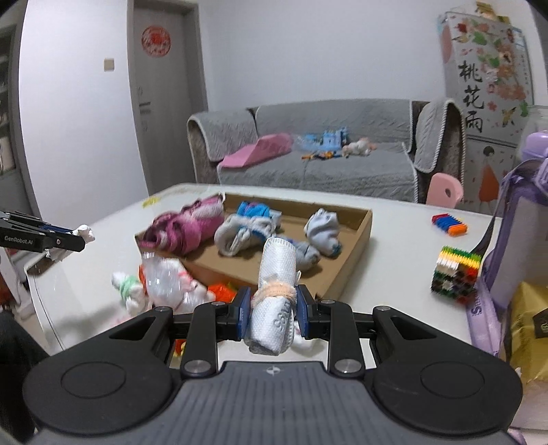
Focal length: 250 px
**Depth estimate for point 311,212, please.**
About 44.9 cm from the camera.

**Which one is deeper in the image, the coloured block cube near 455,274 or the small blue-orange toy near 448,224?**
The small blue-orange toy, by depth.

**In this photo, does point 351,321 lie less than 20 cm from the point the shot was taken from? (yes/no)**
yes

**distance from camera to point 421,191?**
I'd say 103.4 cm.

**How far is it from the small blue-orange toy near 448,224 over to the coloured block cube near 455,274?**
Around 20.8 cm, point to point.

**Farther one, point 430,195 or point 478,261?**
The farther one is point 430,195.

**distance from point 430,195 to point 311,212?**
That's roughly 64.8 cm.

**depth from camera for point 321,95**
168.9 cm from the camera.

